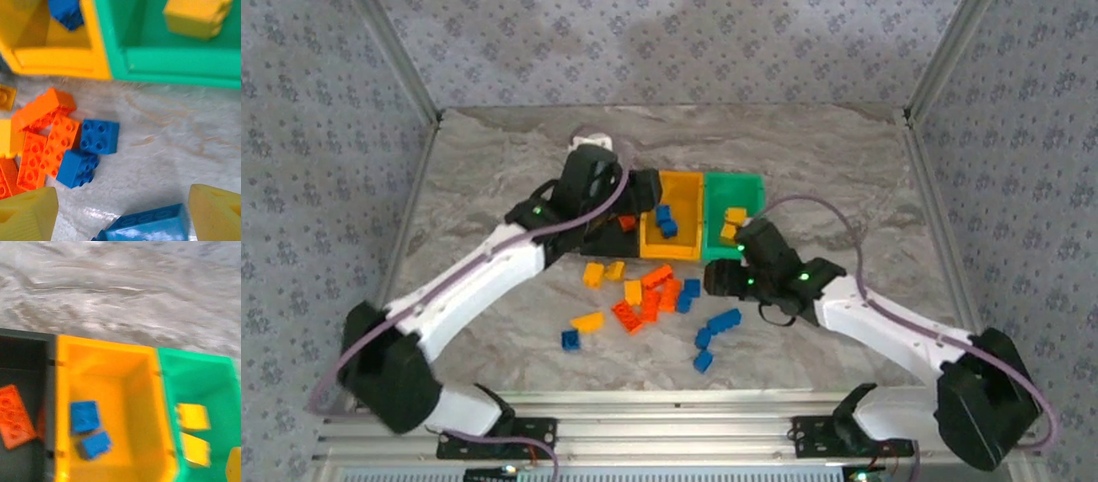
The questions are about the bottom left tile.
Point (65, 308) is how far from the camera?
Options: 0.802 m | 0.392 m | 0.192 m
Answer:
0.392 m
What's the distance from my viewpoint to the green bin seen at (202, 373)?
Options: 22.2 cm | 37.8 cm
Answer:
37.8 cm
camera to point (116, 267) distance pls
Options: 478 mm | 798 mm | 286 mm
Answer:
478 mm
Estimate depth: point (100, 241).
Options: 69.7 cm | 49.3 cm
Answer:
49.3 cm
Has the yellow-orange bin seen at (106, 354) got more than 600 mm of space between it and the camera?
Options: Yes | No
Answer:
No
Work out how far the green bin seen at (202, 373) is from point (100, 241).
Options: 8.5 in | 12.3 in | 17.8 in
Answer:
12.3 in
